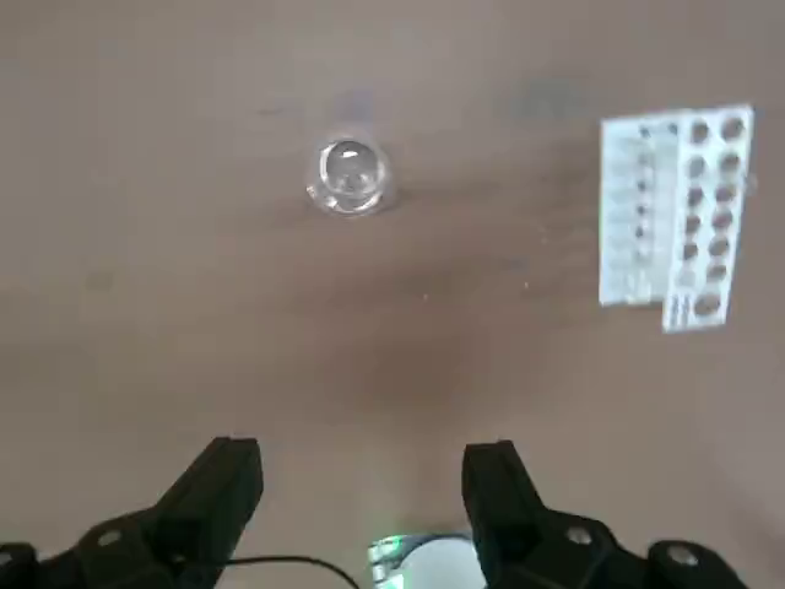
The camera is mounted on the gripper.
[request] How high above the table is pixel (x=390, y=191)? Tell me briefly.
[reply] Its height is 0.0cm.
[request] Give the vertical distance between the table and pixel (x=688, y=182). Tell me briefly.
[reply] It's 9.6cm up.
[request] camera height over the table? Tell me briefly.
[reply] It's 55.3cm up.
